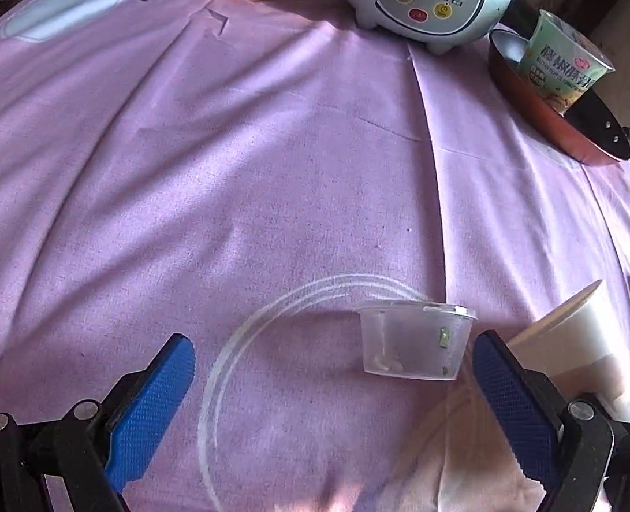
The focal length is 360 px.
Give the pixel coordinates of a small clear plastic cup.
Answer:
(414, 341)

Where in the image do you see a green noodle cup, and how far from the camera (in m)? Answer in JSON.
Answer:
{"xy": [559, 63], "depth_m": 0.272}

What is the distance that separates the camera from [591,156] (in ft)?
1.005

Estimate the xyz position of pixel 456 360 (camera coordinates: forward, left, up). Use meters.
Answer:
(0.134, -0.058, -0.044)

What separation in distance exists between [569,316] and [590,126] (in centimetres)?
45.1

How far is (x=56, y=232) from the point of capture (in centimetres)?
15.7

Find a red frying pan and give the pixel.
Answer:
(587,133)

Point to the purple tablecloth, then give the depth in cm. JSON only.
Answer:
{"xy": [217, 156], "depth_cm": 20.0}

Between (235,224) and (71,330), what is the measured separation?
10.4 centimetres

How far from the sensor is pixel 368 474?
0.142m

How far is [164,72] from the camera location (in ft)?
0.762

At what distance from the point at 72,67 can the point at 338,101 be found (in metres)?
0.231

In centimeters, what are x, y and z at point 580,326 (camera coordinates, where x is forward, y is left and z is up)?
(12.7, -12.0, -3.5)

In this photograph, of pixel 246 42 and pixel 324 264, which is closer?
pixel 324 264

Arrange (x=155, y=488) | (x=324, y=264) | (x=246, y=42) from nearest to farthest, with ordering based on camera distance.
(x=155, y=488)
(x=324, y=264)
(x=246, y=42)

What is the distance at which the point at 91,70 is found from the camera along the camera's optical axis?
8.60 inches

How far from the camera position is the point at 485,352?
0.101 meters

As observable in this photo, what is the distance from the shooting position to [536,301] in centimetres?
21.1

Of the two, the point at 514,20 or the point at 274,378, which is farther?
the point at 514,20

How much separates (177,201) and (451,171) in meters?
0.193

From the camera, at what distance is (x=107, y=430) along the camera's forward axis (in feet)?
0.214
